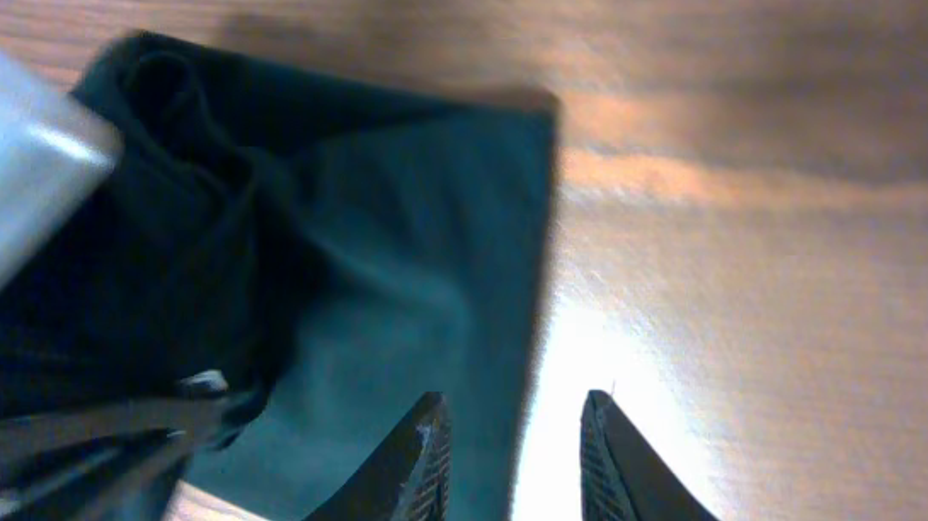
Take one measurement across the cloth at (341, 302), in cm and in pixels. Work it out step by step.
Actual size ≈ 16.0 cm
Edge pixels: (50, 245), (529, 340)
Size in pixels = √((529 − 50)² + (340 − 245)²) = 488 px
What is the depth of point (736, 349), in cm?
21.0
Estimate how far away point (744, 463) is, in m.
0.21
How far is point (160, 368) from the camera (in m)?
0.16
